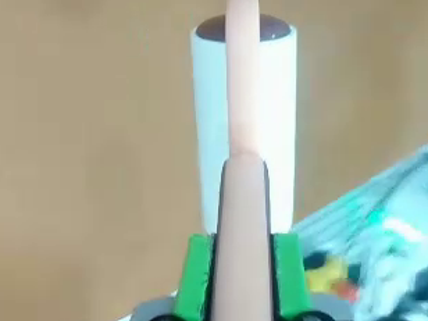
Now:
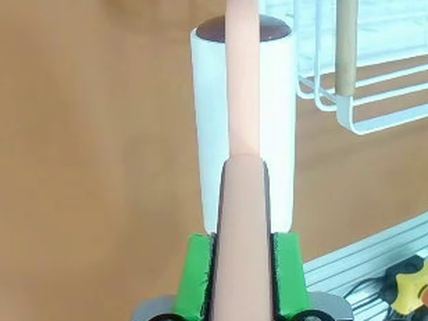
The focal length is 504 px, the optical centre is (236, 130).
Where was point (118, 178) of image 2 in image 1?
out of view
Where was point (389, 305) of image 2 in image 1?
hidden
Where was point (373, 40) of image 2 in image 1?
hidden
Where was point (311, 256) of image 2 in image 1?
hidden
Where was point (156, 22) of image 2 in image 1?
out of view
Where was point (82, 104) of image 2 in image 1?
out of view
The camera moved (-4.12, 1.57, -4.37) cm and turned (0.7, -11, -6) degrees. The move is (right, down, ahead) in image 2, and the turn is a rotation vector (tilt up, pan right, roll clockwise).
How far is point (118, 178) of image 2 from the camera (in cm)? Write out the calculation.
Match in image 1: out of view, so can't triangulate
Depth by eye ≈ 42.2 cm
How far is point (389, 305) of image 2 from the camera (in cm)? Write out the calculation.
Match in image 1: hidden, so can't triangulate
Depth by eye ≈ 83.0 cm
